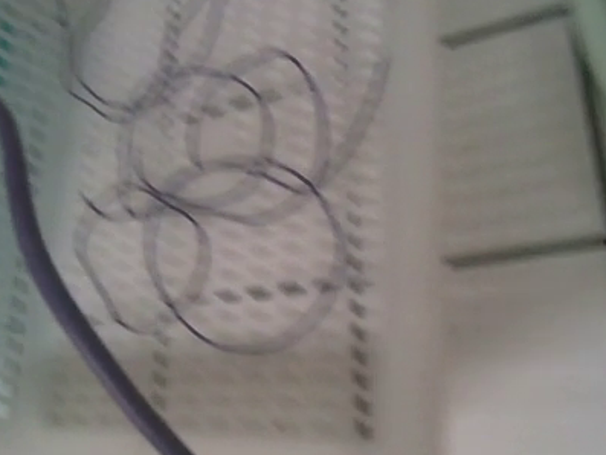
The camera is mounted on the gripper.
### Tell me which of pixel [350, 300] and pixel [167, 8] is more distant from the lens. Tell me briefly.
The farther one is pixel [167, 8].

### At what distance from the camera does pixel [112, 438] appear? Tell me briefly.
It's 27.7 cm away.

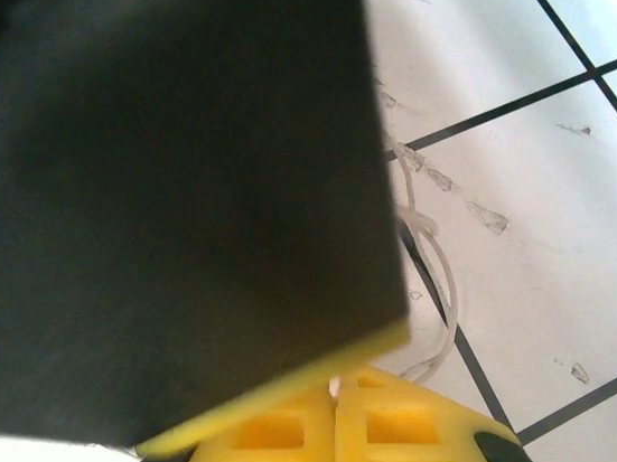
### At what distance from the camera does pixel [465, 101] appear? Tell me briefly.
It's 16.3 cm away.

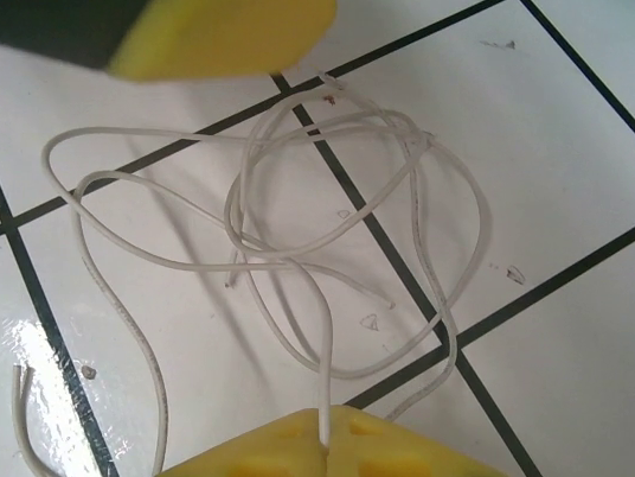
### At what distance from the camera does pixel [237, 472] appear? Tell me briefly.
It's 6.9 cm away.

